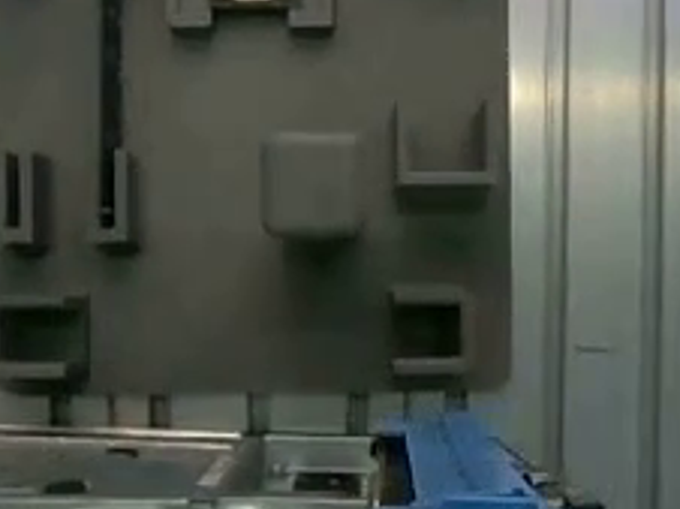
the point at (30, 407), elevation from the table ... 0.0 centimetres.
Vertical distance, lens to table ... 48.7 centimetres.
